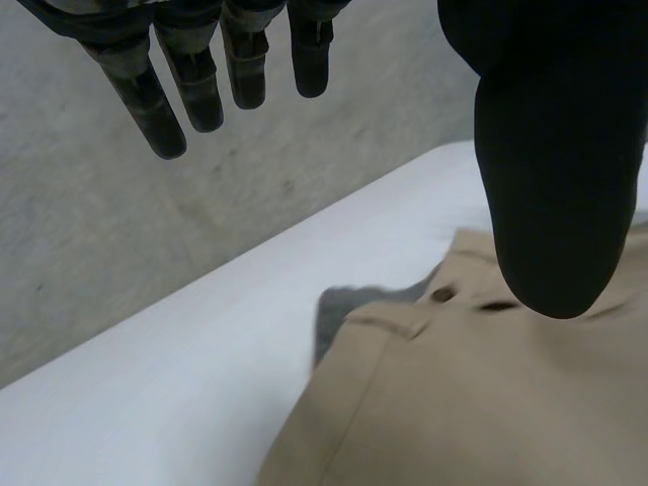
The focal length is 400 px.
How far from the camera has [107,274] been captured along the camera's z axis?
1.946ft

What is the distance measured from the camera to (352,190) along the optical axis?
83.8 cm

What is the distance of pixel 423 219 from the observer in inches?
22.04

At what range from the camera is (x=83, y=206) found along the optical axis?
0.56 meters

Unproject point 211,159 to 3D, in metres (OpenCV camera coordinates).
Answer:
(-0.190, -0.145, 0.661)

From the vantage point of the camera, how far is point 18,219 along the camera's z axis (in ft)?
1.72

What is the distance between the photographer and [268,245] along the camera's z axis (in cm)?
70.1

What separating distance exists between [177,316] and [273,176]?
311 millimetres

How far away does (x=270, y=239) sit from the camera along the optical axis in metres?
0.73

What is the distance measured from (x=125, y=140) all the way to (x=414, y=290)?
1.554 ft

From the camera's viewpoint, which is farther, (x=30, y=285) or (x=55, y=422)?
(x=30, y=285)

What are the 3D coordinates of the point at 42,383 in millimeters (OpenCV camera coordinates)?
(-361, 175, 503)

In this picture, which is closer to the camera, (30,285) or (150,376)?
(150,376)

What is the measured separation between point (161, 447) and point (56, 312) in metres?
0.36

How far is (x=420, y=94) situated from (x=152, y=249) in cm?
67.7

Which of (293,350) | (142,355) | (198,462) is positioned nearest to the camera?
(198,462)

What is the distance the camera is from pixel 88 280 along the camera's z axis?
1.900 feet

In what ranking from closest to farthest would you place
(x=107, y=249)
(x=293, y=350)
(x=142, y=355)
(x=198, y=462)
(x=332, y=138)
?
(x=198, y=462), (x=293, y=350), (x=142, y=355), (x=107, y=249), (x=332, y=138)

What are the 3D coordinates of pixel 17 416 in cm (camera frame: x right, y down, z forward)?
(-34.5, 19.2, 44.3)

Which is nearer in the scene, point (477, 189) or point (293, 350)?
point (293, 350)

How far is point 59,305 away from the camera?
0.56 meters

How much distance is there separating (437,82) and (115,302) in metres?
0.83

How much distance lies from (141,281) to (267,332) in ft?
1.01
